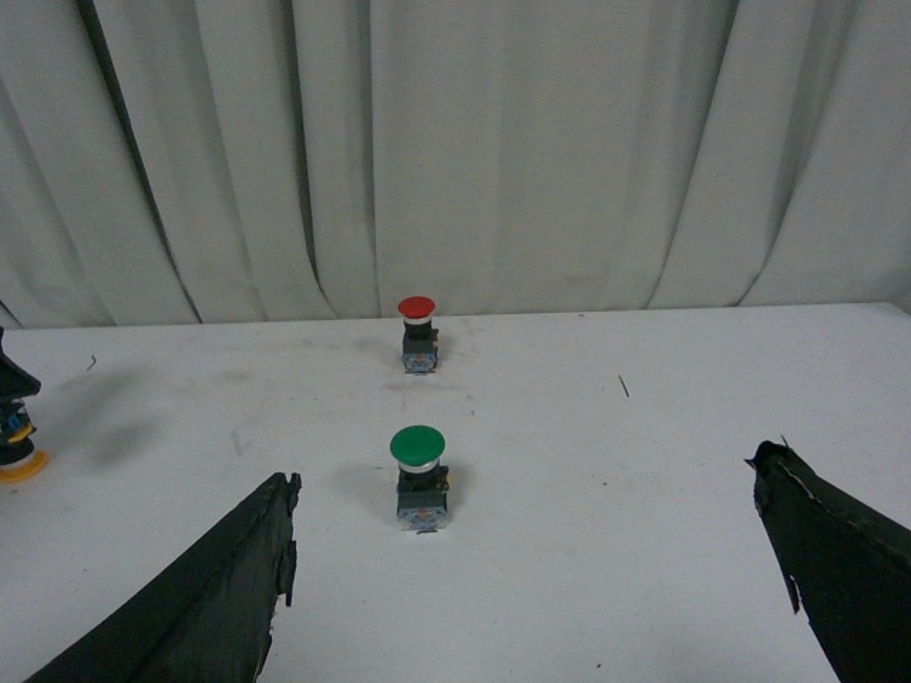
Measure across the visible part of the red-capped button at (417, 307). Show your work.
Physical span ≈ 3.6 cm
Endpoints: (399, 307), (434, 307)
Span in the image = 434 − 399 = 35 px
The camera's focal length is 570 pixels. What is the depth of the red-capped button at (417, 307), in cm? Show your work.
Distance from the camera = focal length × physical span ÷ span in the image = 570 × 3.6 ÷ 35 = 58.6 cm
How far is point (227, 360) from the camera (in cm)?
63.7
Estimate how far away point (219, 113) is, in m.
0.545
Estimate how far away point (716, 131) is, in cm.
56.7
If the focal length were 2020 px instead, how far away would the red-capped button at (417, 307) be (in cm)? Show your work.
Distance from the camera = focal length × physical span ÷ span in the image = 2020 × 3.6 ÷ 35 = 207.8 cm
